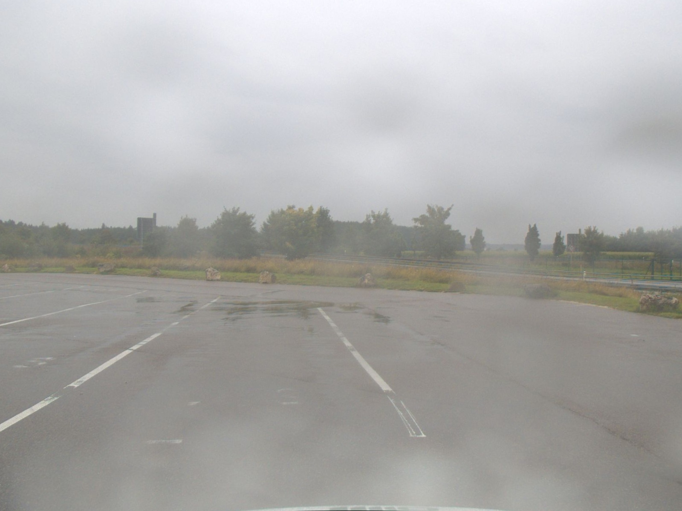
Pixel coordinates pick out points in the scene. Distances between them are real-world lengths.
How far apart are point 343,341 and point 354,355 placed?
194cm

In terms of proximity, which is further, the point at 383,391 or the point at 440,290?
the point at 440,290

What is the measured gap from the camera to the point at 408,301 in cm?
2369

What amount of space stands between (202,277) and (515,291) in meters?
20.1

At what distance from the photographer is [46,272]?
51.0 m

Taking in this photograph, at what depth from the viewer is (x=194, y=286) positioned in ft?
109

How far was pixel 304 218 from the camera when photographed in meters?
71.6

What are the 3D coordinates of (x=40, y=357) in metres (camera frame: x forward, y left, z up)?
(10.20, 4.43, -1.43)

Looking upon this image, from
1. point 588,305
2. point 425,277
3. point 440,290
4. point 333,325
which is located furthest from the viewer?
point 425,277

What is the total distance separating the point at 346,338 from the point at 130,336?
161 inches

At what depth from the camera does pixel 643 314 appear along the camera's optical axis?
56.5 ft

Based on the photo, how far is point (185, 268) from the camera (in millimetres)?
45014

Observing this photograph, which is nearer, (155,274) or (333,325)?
(333,325)

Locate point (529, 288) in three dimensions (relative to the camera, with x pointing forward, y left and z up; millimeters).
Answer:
(24733, -6799, -1151)

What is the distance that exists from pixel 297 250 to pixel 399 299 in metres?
47.7

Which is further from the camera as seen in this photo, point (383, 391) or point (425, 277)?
point (425, 277)

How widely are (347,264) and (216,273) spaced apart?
8.03 m

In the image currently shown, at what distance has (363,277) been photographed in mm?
32221

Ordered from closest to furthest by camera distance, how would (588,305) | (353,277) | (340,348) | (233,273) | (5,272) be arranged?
(340,348), (588,305), (353,277), (233,273), (5,272)

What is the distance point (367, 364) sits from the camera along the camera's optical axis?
32.0 ft

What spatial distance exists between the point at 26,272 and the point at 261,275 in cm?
2425

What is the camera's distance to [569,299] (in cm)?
2303

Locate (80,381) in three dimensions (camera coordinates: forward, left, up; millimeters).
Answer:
(8294, 3124, -1441)
